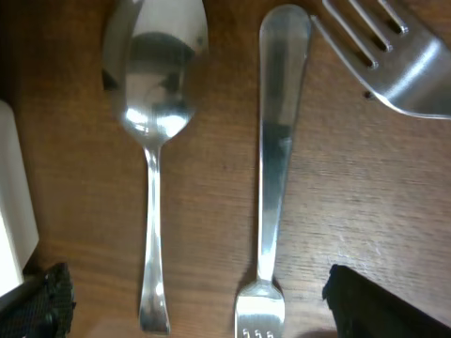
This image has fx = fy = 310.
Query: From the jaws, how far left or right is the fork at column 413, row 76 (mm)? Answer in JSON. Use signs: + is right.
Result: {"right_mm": 81}
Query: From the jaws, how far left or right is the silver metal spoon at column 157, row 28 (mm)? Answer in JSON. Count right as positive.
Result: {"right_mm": -17}
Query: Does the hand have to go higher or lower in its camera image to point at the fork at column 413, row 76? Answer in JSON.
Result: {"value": "up"}
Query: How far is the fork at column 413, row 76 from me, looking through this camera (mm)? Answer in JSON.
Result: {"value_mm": 115}
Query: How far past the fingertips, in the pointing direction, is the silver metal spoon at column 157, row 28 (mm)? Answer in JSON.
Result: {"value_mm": 58}
